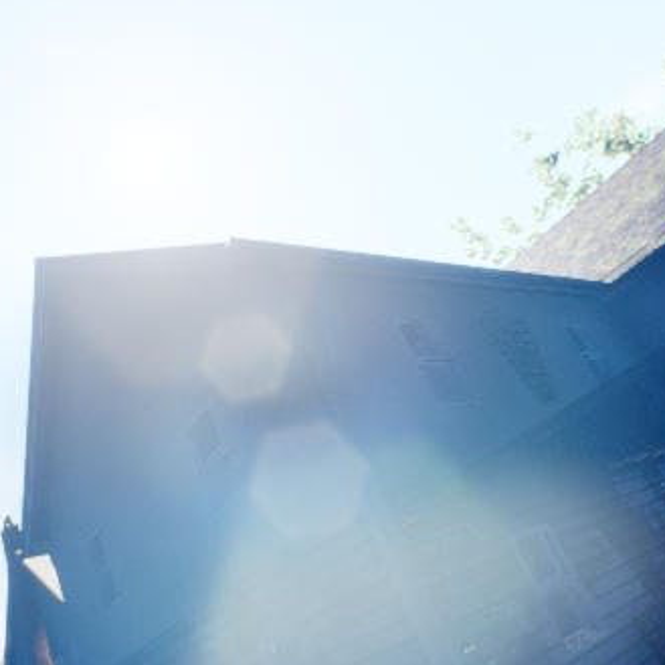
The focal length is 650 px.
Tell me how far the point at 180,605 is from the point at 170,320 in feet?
15.6

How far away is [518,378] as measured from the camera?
11.1 metres

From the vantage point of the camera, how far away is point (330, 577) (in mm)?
7664

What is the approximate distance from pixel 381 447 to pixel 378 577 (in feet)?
5.20

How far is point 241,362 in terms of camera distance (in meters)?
9.01

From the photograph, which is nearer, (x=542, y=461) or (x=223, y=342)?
(x=542, y=461)

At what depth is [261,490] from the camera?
28.4 feet

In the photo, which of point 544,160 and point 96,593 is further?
point 544,160

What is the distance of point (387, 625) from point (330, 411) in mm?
2547

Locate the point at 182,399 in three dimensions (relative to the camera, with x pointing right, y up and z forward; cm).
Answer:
(-243, -111, 1014)

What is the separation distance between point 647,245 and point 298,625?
1160cm

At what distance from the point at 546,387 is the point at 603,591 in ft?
12.0

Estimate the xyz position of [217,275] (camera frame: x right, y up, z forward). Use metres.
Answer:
(-1.71, 0.77, 9.45)

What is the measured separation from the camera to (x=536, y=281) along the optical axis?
1293 cm

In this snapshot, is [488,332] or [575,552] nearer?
[575,552]

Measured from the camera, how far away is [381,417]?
8.33m

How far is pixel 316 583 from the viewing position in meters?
7.84

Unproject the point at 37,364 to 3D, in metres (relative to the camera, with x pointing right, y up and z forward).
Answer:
(-6.41, -0.73, 13.46)

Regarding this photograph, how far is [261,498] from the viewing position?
8.65 meters

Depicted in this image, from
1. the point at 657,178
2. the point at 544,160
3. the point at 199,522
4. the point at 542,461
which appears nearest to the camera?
the point at 542,461

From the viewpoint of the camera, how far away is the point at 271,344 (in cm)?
852

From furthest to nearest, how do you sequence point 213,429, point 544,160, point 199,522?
point 544,160 → point 213,429 → point 199,522

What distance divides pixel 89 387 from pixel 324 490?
6.99 metres
